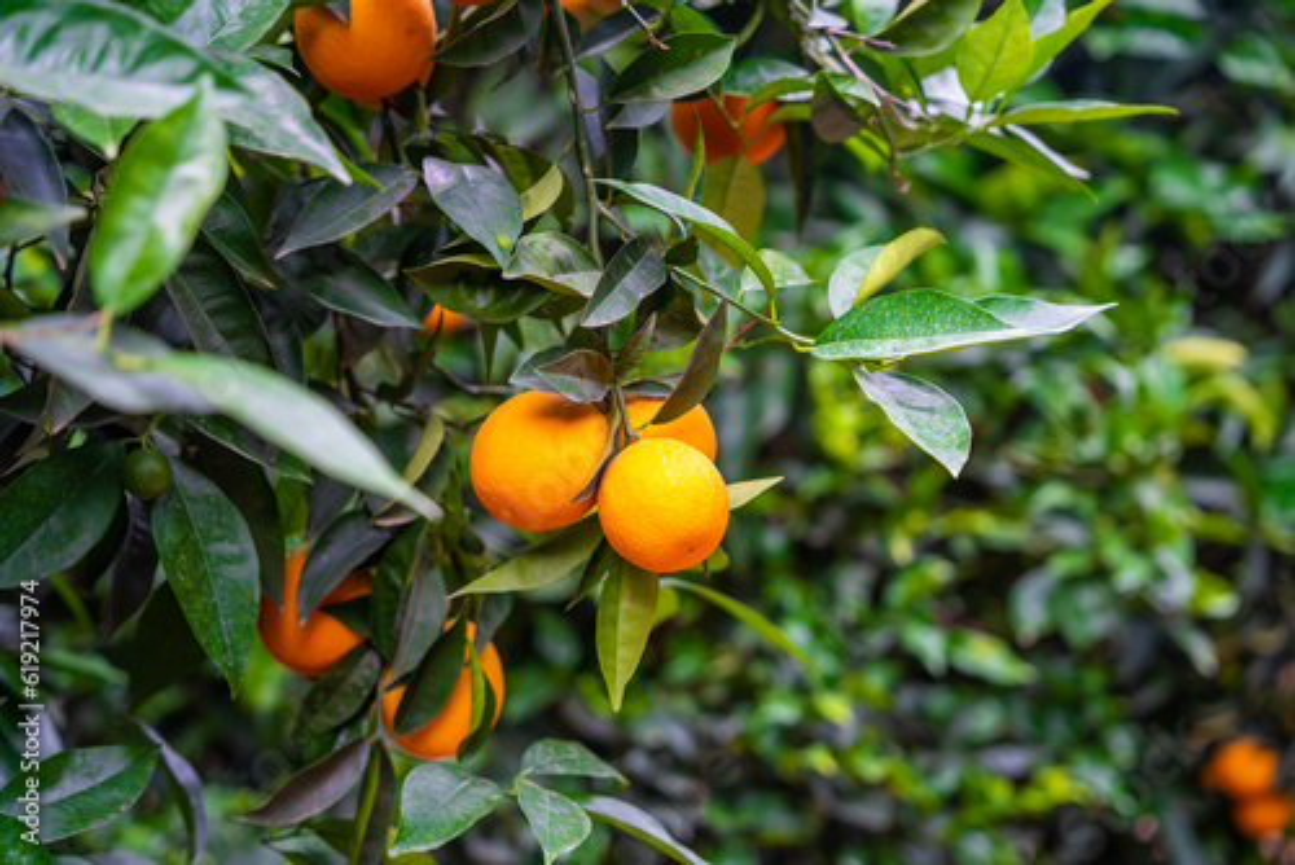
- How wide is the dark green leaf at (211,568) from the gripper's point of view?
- My estimate is 0.047 m.
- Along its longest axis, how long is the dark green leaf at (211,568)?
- My estimate is 0.125 m.
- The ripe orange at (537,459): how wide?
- It measures about 0.072 m.
